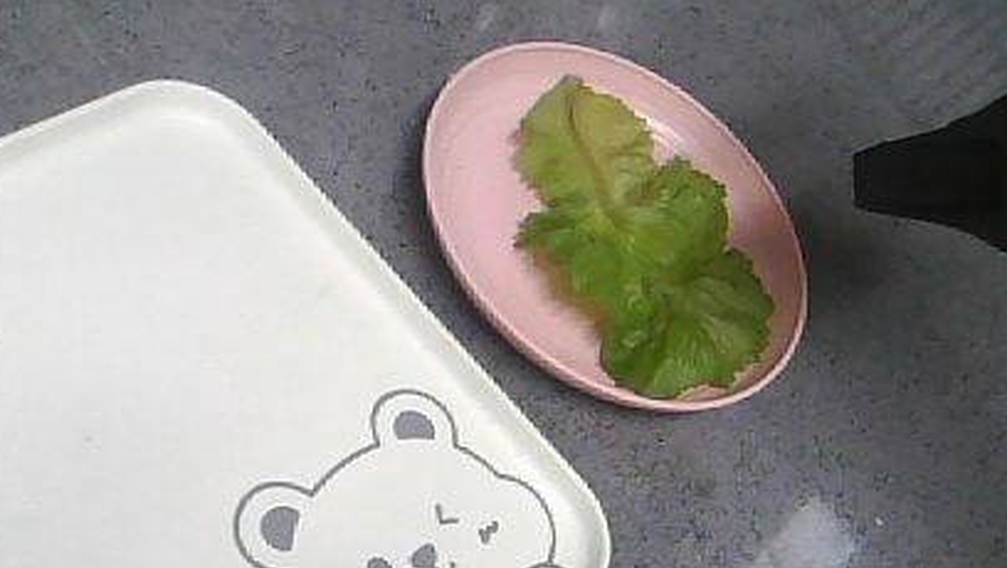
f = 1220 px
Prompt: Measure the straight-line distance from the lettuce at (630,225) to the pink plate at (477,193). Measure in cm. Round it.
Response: 7 cm

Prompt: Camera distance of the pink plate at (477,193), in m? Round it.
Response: 0.54 m

